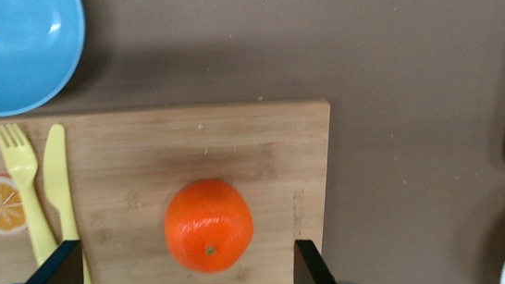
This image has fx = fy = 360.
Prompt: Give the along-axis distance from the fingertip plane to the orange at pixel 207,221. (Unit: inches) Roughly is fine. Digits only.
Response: 4

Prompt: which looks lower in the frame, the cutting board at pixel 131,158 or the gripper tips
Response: the gripper tips

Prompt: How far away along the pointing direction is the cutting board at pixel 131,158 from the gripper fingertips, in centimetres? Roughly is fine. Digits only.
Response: 15

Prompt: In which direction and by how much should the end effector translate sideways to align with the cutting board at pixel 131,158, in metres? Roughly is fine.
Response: left: 0.06

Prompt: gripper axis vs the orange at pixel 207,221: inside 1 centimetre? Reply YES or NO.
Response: NO

